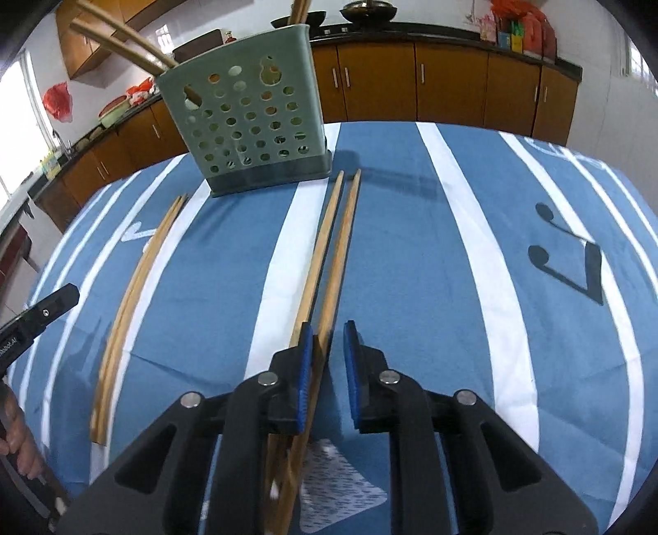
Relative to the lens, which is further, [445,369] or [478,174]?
[478,174]

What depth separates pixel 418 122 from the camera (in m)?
0.29

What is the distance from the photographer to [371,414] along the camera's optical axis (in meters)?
0.07

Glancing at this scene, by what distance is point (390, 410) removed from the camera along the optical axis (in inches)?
2.63

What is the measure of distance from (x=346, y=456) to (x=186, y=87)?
0.872 feet

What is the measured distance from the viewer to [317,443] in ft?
0.32

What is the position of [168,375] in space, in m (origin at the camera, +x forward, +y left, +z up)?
(0.125, 0.100, -0.068)

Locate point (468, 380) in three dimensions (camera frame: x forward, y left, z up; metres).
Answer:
(0.103, -0.070, -0.056)

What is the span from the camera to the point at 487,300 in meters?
0.13

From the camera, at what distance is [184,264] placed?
184 millimetres

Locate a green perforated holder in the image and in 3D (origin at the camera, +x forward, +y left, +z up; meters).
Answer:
[255, 124], at (0.180, 0.060, 0.120)

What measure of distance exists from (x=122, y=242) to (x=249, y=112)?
0.22 metres

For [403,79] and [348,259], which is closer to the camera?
[348,259]

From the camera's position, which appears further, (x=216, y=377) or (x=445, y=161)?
(x=445, y=161)

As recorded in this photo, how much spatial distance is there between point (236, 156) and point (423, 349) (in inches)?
8.41

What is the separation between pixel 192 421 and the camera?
56 millimetres

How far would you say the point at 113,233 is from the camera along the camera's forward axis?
0.25m

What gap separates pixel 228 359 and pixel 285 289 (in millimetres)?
55
